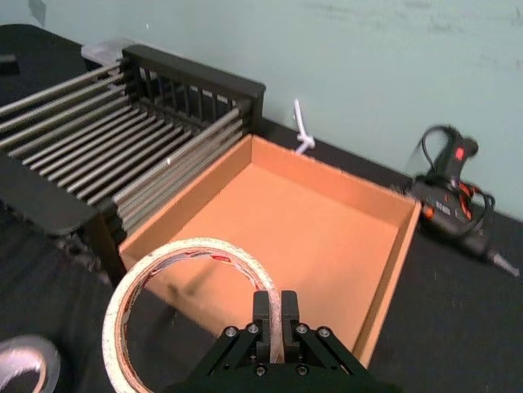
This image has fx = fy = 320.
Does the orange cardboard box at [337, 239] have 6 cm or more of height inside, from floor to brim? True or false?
false
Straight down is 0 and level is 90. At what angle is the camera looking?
47°
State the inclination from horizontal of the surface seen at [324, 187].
87°
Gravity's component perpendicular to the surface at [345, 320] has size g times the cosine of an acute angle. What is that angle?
2°
